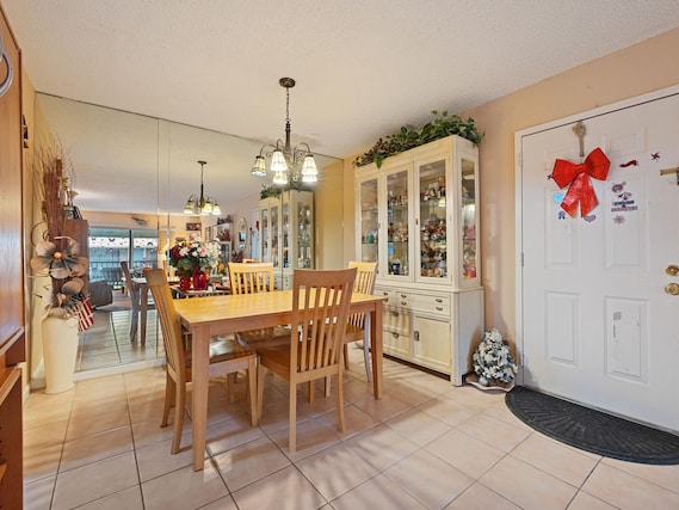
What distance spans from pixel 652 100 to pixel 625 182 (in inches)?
19.9

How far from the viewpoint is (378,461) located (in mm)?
1747

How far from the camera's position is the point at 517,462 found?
1722 millimetres

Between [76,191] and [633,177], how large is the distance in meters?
4.28

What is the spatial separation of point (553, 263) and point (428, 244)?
1.01 m

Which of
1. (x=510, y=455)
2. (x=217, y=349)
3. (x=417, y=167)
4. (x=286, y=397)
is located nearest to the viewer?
(x=510, y=455)

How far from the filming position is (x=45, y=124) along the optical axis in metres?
2.76

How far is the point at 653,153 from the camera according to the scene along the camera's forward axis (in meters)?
2.02

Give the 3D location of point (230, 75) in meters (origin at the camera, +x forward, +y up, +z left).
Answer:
(2.43, 1.33, 0.80)

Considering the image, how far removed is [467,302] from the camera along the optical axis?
2.79 meters

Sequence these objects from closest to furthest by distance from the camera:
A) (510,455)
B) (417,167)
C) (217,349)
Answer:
(510,455) → (217,349) → (417,167)

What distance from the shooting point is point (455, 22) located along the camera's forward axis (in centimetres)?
188

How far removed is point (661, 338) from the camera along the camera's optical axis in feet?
6.55

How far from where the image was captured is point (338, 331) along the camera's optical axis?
202 centimetres

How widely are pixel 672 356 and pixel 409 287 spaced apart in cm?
182

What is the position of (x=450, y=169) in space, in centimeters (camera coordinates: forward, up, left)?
(279, 74, -96)

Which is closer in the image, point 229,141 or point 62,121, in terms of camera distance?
point 62,121

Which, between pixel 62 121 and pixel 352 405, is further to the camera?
pixel 62 121

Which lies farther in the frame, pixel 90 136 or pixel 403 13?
pixel 90 136

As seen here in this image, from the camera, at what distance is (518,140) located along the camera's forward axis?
266 cm

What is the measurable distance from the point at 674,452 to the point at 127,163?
15.2 feet

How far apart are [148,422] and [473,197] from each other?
306cm

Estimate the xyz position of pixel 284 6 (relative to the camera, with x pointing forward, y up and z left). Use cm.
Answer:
(177, 134, 29)
